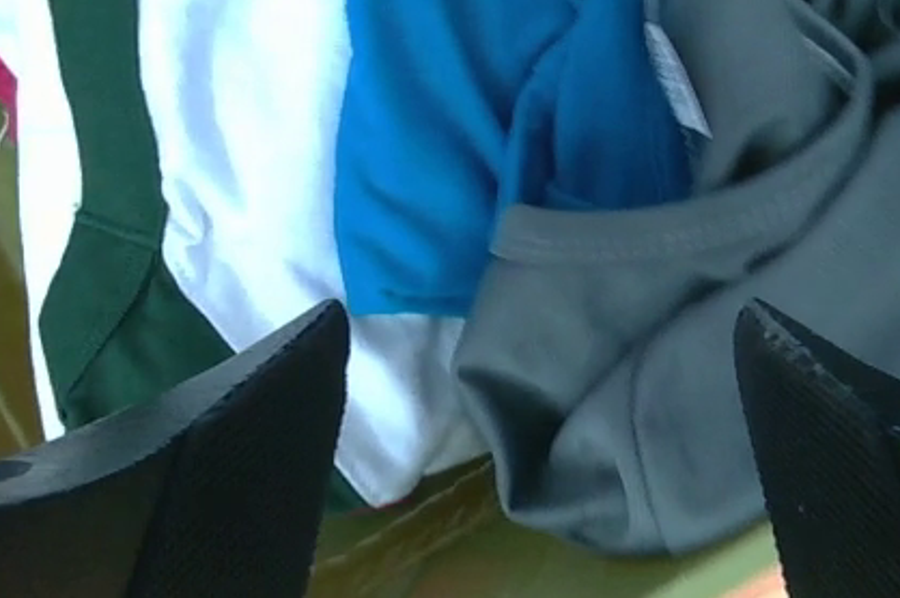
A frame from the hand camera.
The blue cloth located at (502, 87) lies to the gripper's left.
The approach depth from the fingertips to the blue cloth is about 7.7 centimeters.
